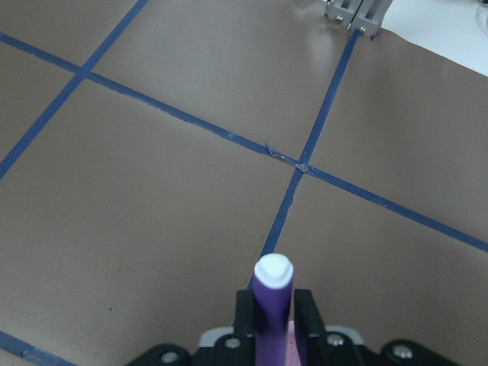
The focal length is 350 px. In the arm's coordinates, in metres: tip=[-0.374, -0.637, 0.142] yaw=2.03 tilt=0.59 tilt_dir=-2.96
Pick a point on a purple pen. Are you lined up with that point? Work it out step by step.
Purple pen: at (273, 270)
Going straight down, the gripper lands at: (273, 311)
Gap right in the picture ≈ -0.005 m
Gap up in the picture ≈ 0.014 m
Picture right, in the arm's axes = (cos(yaw), sin(yaw)) = (cos(2.03), sin(2.03)) = (-0.443, 0.896)
Picture up, in the arm's axes = (-sin(yaw), cos(yaw)) = (-0.896, -0.443)
Move = gap right × picture right + gap up × picture up = -0.005 × (-0.443, 0.896) + 0.014 × (-0.896, -0.443) = (-0.010, -0.011) m
Target = tip + move = (-0.374, -0.637) + (-0.010, -0.011) = (-0.384, -0.648) m
Distance to move = √((-0.010)² + (-0.011)²) = 0.015 m
Lined up (within 0.02 m)? 0.015 < 0.02, so yes
